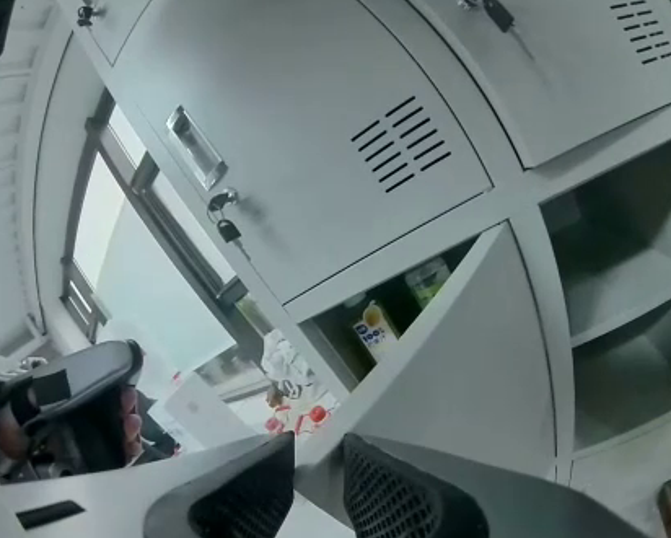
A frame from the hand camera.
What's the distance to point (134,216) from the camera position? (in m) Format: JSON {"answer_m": 1.356}
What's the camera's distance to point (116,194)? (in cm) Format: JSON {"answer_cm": 135.4}
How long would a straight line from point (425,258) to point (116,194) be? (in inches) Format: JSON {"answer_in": 78.9}
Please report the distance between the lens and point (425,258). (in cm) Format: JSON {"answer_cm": 23.7}
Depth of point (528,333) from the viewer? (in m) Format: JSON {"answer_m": 0.194}
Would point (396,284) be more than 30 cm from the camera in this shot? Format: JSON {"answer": true}
